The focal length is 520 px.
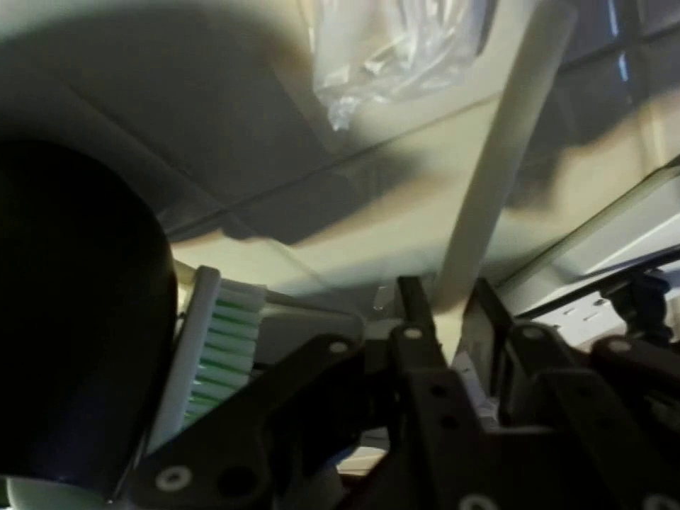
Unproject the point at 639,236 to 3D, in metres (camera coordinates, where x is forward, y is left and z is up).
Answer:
(0.191, -0.111, 0.007)

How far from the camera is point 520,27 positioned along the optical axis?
144 mm

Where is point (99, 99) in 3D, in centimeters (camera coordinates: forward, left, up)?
(16.9, 7.8, 5.0)

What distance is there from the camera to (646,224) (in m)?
0.189

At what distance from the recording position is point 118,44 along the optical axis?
153mm

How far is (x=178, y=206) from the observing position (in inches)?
8.50

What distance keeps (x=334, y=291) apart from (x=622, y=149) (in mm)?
152

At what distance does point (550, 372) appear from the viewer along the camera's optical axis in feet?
0.342

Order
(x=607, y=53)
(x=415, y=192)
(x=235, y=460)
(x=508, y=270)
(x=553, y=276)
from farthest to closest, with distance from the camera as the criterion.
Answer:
(x=508, y=270), (x=553, y=276), (x=415, y=192), (x=607, y=53), (x=235, y=460)

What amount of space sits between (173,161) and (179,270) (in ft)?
0.251

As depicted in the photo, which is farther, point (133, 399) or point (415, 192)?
point (415, 192)

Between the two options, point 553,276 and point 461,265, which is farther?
point 553,276

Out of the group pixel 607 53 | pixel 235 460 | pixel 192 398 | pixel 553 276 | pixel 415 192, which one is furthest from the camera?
pixel 553 276

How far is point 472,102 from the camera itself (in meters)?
0.167

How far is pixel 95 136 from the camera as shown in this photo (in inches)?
7.21

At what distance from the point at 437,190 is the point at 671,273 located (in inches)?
3.92

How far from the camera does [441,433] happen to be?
0.280 feet

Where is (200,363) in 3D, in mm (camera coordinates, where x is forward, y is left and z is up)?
(188, 50, -39)

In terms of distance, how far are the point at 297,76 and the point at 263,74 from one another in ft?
0.035

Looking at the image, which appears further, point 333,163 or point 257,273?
point 257,273

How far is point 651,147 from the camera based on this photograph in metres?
0.182

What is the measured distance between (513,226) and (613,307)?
5.3cm

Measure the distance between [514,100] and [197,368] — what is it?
13.3 centimetres
